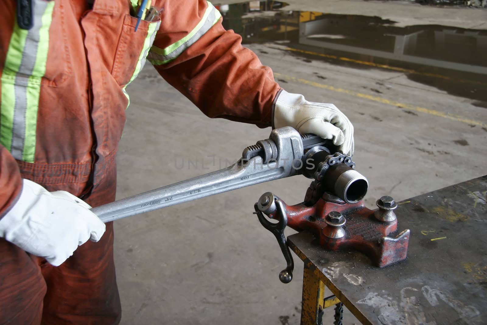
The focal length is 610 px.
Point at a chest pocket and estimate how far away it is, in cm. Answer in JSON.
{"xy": [133, 49], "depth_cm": 118.6}
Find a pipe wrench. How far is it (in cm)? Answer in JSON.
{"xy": [254, 171], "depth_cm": 113.9}
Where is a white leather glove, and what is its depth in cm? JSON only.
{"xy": [314, 119], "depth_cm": 123.5}
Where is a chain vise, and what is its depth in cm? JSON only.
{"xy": [336, 213], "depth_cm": 109.3}
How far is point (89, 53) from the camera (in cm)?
110.6
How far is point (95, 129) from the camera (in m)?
1.154
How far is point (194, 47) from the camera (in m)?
1.309
